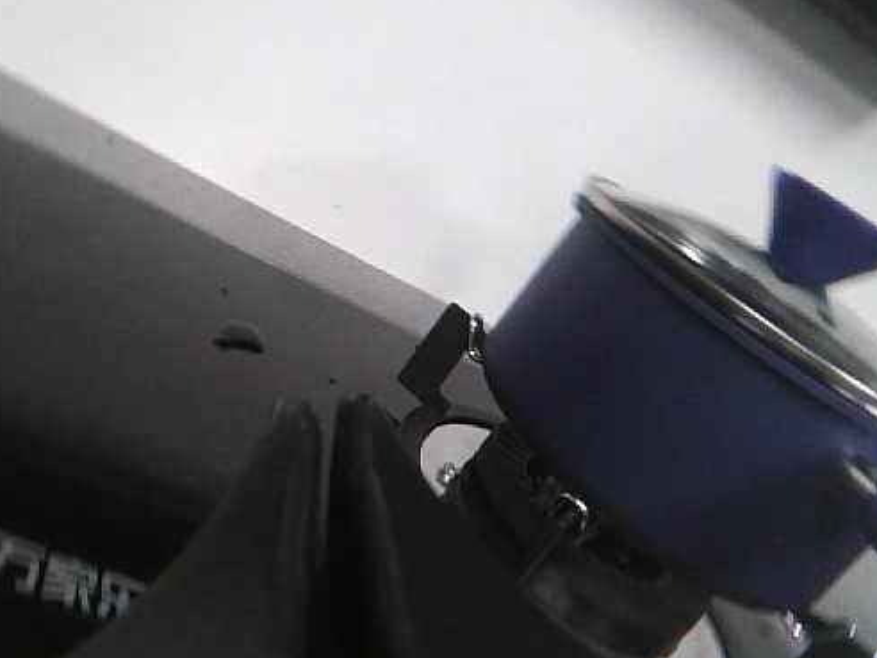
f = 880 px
Depth-wise, along the approach, the pot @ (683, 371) lies in front of the fingers by 156 mm.
For the fingertips to be even with the blue lid knob, the arm must advance 198 mm.
Compared with the jaws, the pot is off to the right.
Relative to the gripper, the blue lid knob is on the right.
